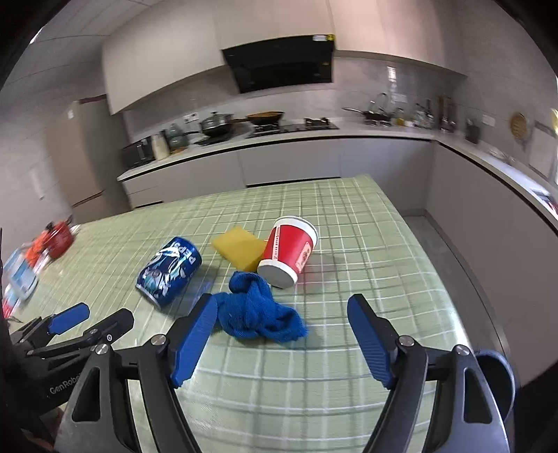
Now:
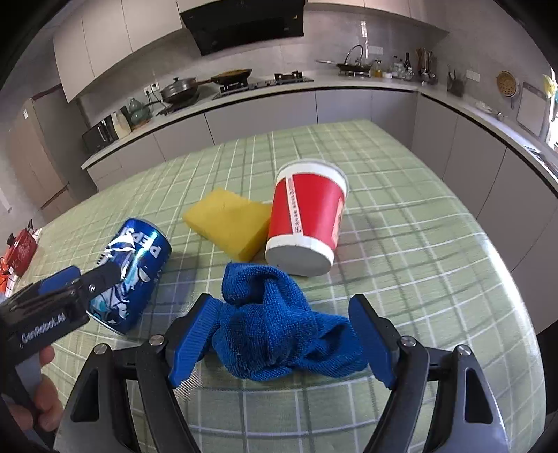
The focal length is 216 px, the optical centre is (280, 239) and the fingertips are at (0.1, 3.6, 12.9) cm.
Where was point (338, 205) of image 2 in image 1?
[305, 246]
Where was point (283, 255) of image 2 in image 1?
[266, 271]
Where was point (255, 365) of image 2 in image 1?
[238, 325]
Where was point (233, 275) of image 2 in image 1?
[236, 276]
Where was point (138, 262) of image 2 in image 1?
[180, 264]
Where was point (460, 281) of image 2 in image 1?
[393, 305]
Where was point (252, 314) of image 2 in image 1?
[240, 298]
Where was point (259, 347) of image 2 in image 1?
[241, 314]
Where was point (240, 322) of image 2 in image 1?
[234, 302]
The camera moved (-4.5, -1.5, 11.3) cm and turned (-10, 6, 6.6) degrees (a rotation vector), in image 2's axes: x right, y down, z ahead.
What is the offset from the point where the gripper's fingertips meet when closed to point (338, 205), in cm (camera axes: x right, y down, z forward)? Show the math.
Match in image 1: (305, 246)
Lens distortion: small
With the camera's turn undone = (305, 246) rotated by (10, -6, -6.6) degrees = (281, 207)
Parallax in x = 281 - 338 = -57 px
Pixels from centre = 281 - 280 = 1 px
Depth = (focal length * move right - pixels from centre * move ahead) / parallax = (216 * (-4.5) - 1 * 11.3) / (-57) = (-972 - 11.3) / (-57) = -983.3 / (-57) = 17.3 cm
Right of the camera ~ 4.8 cm
Down from the camera ~ -2.8 cm
From the fingertips = (right, down, depth) - fingertips = (4.8, -2.8, 17.3) - (0.1, 3.6, 12.9) = (4.7, -6.4, 4.4) cm
Would the fingertips close on that exact spot? no
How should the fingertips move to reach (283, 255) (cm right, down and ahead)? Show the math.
Match in image 1: (266, 271)
Lens distortion: small
With the camera's turn undone = (266, 271) rotated by (10, -6, -6.6) degrees = (245, 236)
Parallax in x = 245 - 283 = -38 px
Pixels from centre = 245 - 280 = -35 px
Depth = (focal length * move right - pixels from centre * move ahead) / parallax = (216 * (-4.5) - (-35) * 11.3) / (-38) = (-972 - (-395.5)) / (-38) = -576.5 / (-38) = 15.2 cm
Right of the camera = (x - centre x) * depth / focal length = (283 - 280) * 15.2 / 216 = 0.2 cm
Down from the camera = (y - centre y) * depth / focal length = (255 - 239) * 15.2 / 216 = 1.1 cm
From the fingertips = (right, down, depth) - fingertips = (0.2, 1.1, 15.2) - (0.1, 3.6, 12.9) = (0.1, -2.5, 2.3) cm
Would the fingertips close on that exact spot? no
